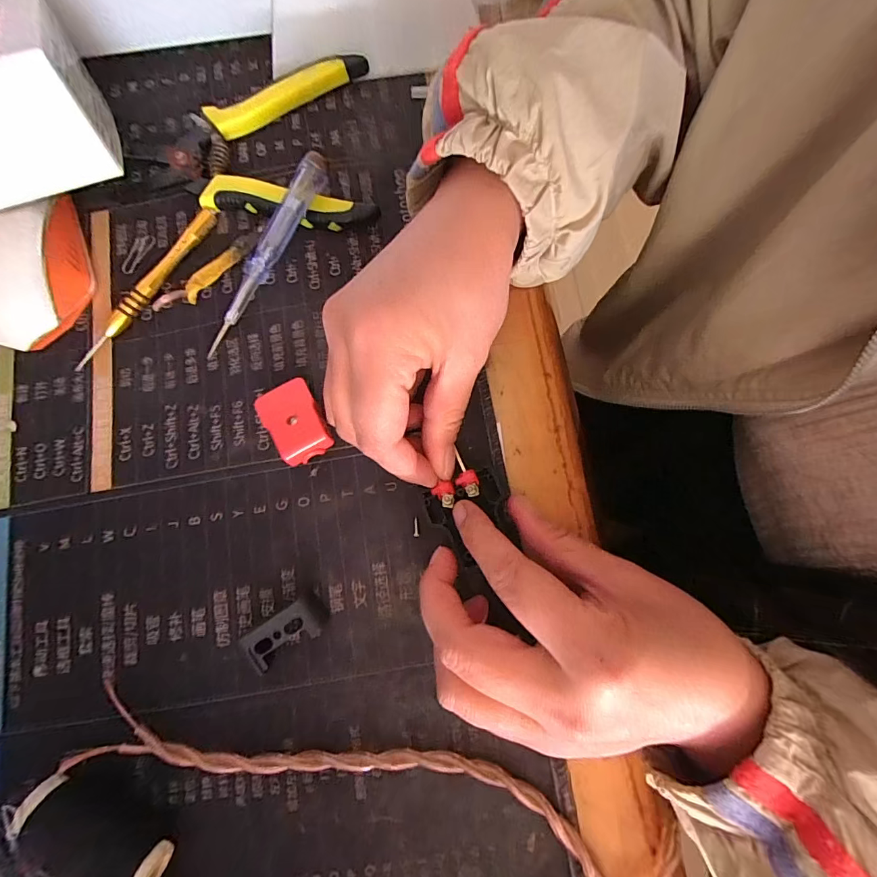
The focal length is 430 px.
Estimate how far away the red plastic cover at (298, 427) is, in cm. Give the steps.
Opposite edges: (274, 388), (310, 460)
Actual span across the view ≈ 4.2 cm
Span in pixels = √((310 - 274)² + (460 - 388)²) = 80 px
Depth = focal length × actual span / span in pixels = 430 × 4.2 / 80 = 22.6 cm
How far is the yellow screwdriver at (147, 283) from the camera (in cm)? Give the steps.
Opposite edges: (215, 211), (76, 371)
Actual span across the view ≈ 12.1 cm
Span in pixels = √((215 - 76)² + (371 - 211)²) = 212 px
Depth = focal length × actual span / span in pixels = 430 × 12.1 / 212 = 24.5 cm
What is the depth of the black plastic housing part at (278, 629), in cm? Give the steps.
Opposite edges: (248, 659), (323, 605)
Actual span across the view ≈ 4.4 cm
Span in pixels = √((323 - 248)² + (659 - 605)²) = 92 px
Depth = focal length × actual span / span in pixels = 430 × 4.4 / 92 = 20.6 cm
